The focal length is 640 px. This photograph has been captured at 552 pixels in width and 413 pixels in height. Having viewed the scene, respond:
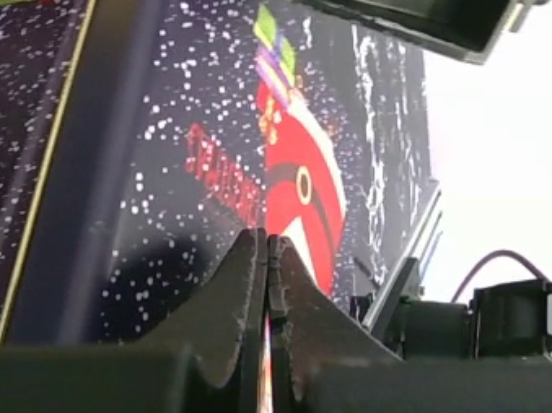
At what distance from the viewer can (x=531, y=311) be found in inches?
20.32

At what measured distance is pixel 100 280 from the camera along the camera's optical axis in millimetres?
113

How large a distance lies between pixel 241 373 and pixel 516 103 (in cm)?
77.0

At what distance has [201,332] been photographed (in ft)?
0.291

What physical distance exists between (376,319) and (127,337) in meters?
0.456

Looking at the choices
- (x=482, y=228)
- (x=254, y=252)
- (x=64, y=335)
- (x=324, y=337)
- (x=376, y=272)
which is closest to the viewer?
(x=324, y=337)

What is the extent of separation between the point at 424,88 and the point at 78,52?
66.3 centimetres

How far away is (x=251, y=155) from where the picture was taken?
6.82 inches

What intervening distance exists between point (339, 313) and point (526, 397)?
0.065 metres

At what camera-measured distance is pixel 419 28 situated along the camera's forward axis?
16.4 centimetres

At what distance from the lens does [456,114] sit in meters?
0.801

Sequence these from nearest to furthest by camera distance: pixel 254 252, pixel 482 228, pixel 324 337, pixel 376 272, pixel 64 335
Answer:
pixel 324 337 < pixel 64 335 < pixel 254 252 < pixel 376 272 < pixel 482 228

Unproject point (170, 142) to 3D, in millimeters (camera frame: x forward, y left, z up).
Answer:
(136, 23, 14)

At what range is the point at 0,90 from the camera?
138 mm

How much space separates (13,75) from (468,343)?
479 mm

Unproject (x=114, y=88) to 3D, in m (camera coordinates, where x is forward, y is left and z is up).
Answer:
(0.125, 0.032, 0.024)

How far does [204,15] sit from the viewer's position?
0.497 ft

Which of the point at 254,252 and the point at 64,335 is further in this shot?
the point at 254,252

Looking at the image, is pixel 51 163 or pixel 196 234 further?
pixel 196 234

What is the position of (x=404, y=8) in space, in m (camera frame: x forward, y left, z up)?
(0.165, -0.034, 0.052)

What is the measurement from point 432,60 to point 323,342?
75.0 cm

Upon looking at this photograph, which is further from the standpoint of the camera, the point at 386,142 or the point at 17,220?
the point at 386,142

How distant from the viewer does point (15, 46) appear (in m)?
0.142
